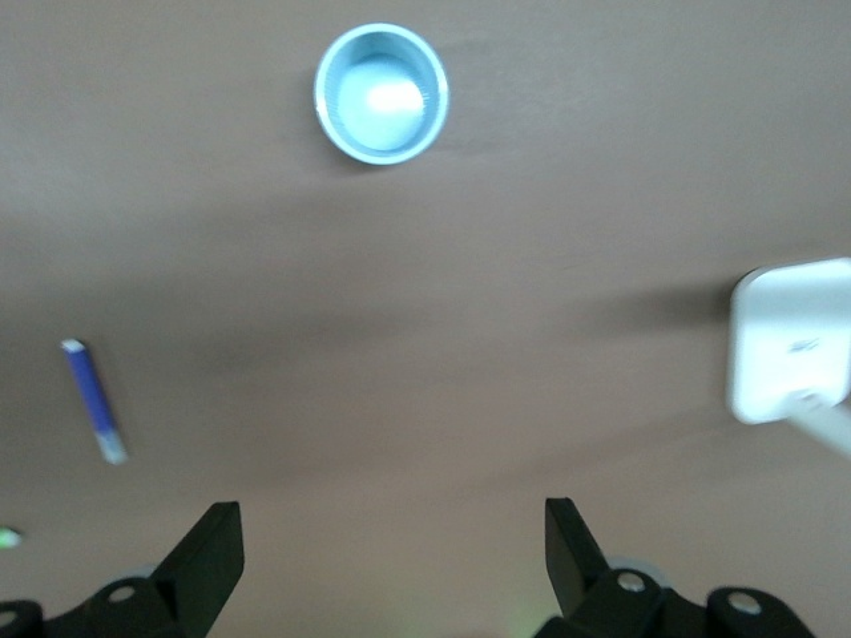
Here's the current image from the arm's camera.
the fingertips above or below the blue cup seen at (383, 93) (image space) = below
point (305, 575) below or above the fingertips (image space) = below
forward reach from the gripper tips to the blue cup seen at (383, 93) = 295 mm
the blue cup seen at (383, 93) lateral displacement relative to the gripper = left 24 mm
